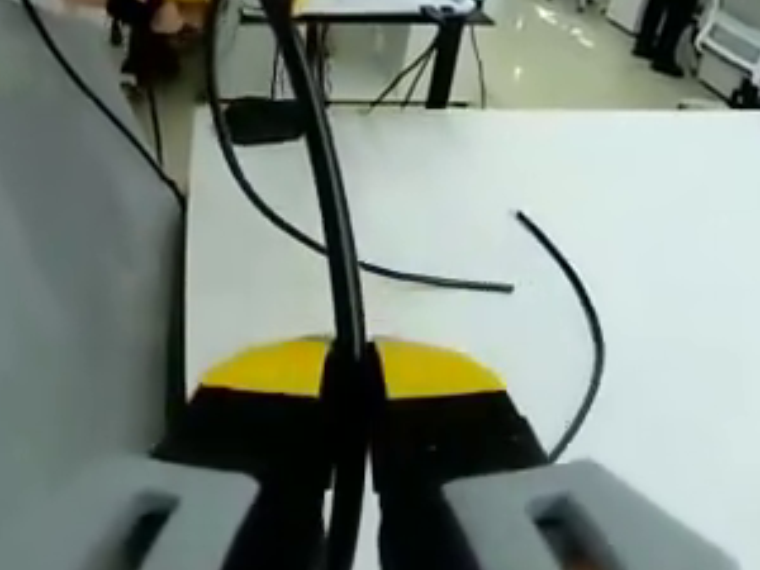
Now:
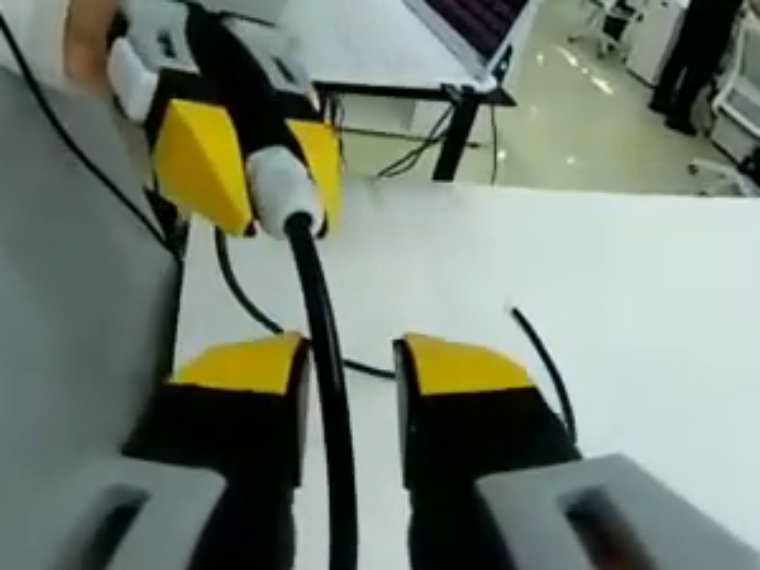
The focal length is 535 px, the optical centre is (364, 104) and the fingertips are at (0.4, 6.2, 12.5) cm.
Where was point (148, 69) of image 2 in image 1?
out of view
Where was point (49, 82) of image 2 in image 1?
[45, 5]
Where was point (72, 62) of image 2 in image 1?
out of view
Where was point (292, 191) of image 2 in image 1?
out of view
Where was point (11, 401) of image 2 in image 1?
[11, 339]
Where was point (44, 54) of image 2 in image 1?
out of view
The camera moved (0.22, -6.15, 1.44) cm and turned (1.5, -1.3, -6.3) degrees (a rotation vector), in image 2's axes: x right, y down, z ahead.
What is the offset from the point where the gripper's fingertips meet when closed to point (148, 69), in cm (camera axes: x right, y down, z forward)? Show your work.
Match in image 1: out of view, so can't triangulate
Depth by eye ≈ 18.5 cm
Right of the camera ≈ -7.9 cm
Down from the camera ≈ -1.3 cm
Offset = (right, down, depth) - fingertips = (-7.9, -1.3, 18.5) - (0.4, 6.2, 12.5) = (-8.3, -7.5, 6.0) cm
Between the fingers? no
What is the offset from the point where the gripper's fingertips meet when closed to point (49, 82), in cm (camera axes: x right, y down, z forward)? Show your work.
Match in image 1: (45, 5)
Lens distortion: too large to triangulate
Depth by eye ≈ 28.5 cm
Right of the camera ≈ -19.2 cm
Down from the camera ≈ -1.3 cm
Offset = (right, down, depth) - fingertips = (-19.2, -1.3, 28.5) - (0.4, 6.2, 12.5) = (-19.6, -7.5, 16.0) cm
Between the fingers? no
